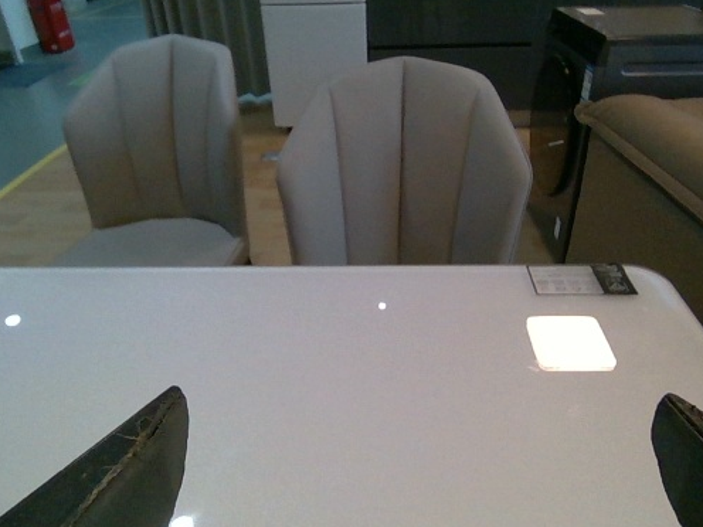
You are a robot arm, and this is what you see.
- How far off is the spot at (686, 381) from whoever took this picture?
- about 0.605 metres
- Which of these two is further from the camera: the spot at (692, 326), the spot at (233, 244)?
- the spot at (233, 244)
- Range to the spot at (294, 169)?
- about 1.005 metres
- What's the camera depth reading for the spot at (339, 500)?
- about 0.489 metres
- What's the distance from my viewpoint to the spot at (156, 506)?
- about 0.087 metres
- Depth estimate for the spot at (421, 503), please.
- about 0.483 metres
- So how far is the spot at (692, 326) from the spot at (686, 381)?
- about 0.120 metres
